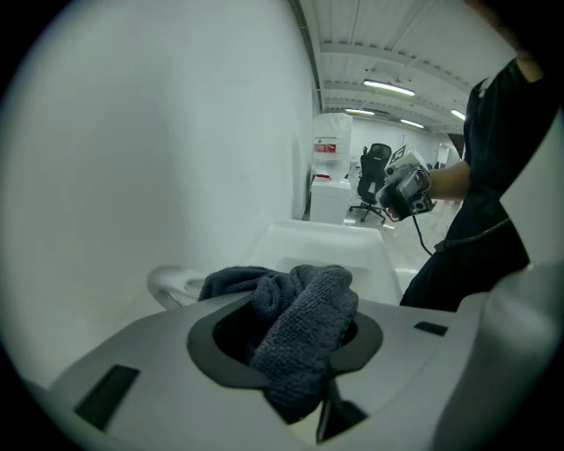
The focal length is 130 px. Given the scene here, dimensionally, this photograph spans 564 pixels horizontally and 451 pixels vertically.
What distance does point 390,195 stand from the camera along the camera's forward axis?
0.819 ft

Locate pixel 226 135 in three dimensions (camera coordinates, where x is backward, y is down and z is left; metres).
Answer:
(-0.276, -0.219, 0.134)

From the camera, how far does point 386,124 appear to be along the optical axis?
2.614m

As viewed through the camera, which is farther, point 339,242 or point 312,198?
point 312,198

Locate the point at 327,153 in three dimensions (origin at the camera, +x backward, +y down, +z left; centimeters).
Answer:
(-75.3, -44.6, -28.6)

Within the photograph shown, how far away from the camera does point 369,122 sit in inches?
110.20

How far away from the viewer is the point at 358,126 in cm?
298.0

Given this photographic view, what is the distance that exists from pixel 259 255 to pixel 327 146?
0.745m

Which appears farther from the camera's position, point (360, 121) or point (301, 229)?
point (360, 121)

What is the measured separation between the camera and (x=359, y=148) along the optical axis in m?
3.259

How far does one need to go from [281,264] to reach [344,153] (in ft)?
2.500

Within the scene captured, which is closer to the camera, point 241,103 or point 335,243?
point 241,103

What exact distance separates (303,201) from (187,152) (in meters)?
1.433

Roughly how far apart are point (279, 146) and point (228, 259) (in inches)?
23.03

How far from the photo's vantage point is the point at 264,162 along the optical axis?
1.644ft

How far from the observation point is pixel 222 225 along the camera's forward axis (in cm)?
32.5

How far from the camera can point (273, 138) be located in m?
0.535

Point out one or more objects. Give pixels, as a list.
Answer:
- cloth (300, 304)
